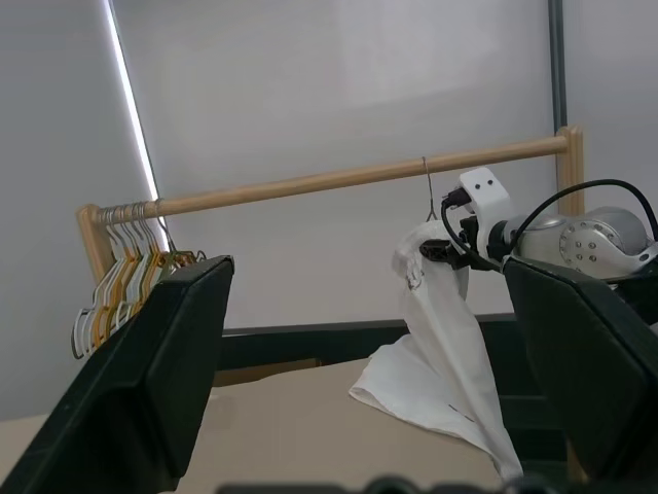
* **farther object (the wooden rail seen at (x=329, y=182) | the point at (x=635, y=474)):** The wooden rail seen at (x=329, y=182)
* **the point at (x=621, y=377) depth value:** 2.5 in
* **camera range to the point at (x=351, y=177):** 27.0 in
* **distance from camera to the point at (x=610, y=475):** 2.7 in
* **the wooden rail seen at (x=329, y=182) ↔ the point at (x=224, y=303) distance:** 24.0 in
